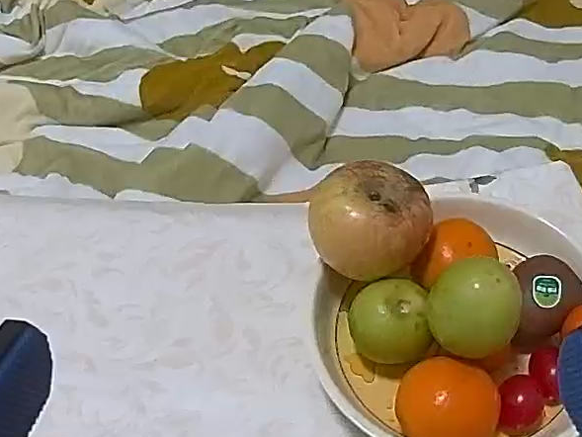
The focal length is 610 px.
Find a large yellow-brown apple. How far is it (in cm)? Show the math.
Position in the image: (371, 220)
Edge pixels: (308, 231), (432, 208)
Size in pixels = √((432 - 308)² + (231 - 208)²) = 126 px
Physical size ≈ 7.2 cm
Depth = focal length · physical size / size in pixels = 610 · 7.2 / 126 = 34.9 cm
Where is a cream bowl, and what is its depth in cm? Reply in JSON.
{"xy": [334, 379], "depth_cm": 32.4}
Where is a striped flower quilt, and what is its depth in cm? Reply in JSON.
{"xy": [151, 77], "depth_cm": 85.1}
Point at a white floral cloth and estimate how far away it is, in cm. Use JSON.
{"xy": [201, 423], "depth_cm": 33.2}
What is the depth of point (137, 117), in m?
0.831
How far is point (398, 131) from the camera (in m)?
0.818
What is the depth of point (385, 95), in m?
0.881
